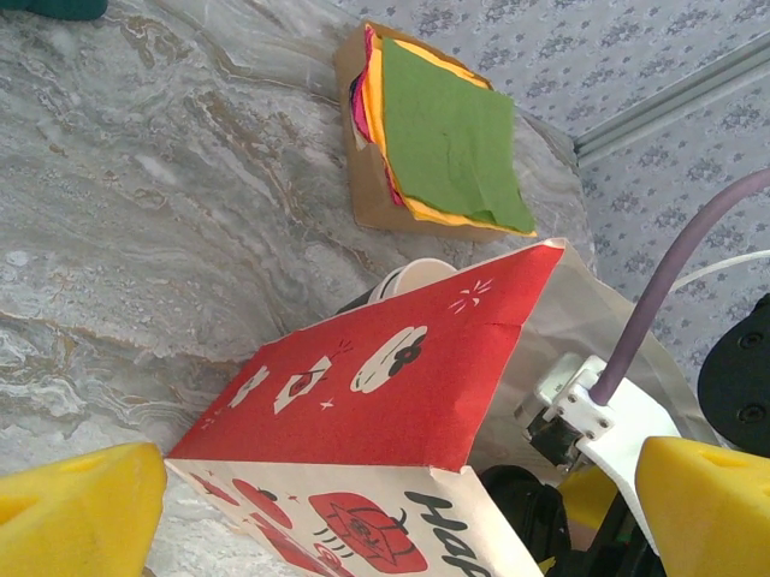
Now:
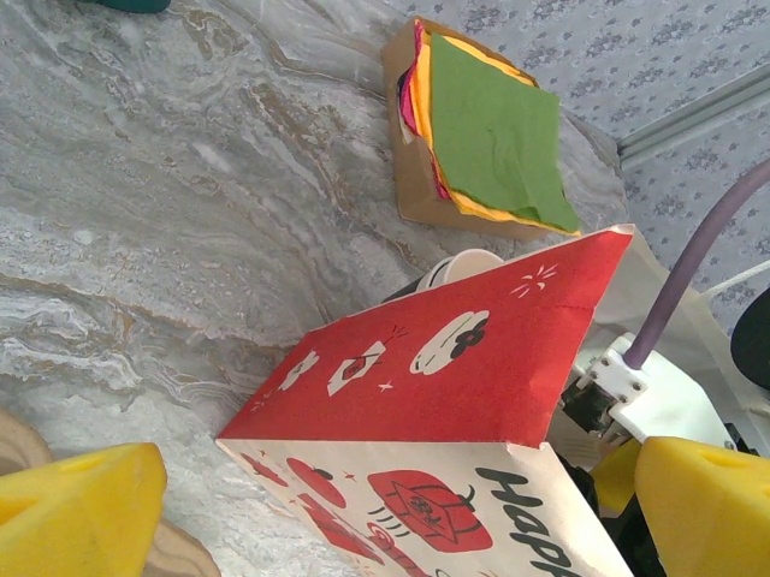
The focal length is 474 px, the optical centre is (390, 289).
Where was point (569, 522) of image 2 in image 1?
[493, 545]
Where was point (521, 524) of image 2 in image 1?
[451, 547]
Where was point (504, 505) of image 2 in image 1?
[434, 528]
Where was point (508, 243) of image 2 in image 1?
[467, 245]
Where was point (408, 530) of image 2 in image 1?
[351, 551]
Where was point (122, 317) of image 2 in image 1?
[63, 341]
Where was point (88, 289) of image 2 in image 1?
[24, 312]
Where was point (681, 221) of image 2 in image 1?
[636, 217]
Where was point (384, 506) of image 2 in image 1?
[327, 527]
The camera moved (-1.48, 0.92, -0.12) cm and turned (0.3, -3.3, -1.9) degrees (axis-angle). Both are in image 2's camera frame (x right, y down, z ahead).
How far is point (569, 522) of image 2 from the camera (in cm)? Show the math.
Same point in image 1: (493, 545)
Lens distortion: small
With the camera's turn undone = (493, 545) rotated by (-0.3, 3.3, 1.9) degrees = (514, 556)
Disparity in x = 514 - 569 = -55 px
Pixels from centre = 514 - 390 = 124 px
Depth = (focal length × move right - pixels from centre × move ahead) / disparity = (474 × (-1.48) - 124 × (-0.12)) / (-55) = (-701.52 - (-14.88)) / (-55) = -686.64 / (-55) = 12.5 cm
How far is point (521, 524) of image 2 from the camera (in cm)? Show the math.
Same point in image 1: (451, 547)
Lens distortion: small
With the camera's turn undone = (451, 547) rotated by (-0.3, 3.3, 1.9) degrees = (470, 555)
Disparity in x = 470 - 521 = -51 px
Pixels from centre = 470 - 390 = 80 px
Depth = (focal length × move right - pixels from centre × move ahead) / disparity = (474 × (-1.48) - 80 × (-0.12)) / (-51) = (-701.52 - (-9.6)) / (-51) = -691.92 / (-51) = 13.6 cm
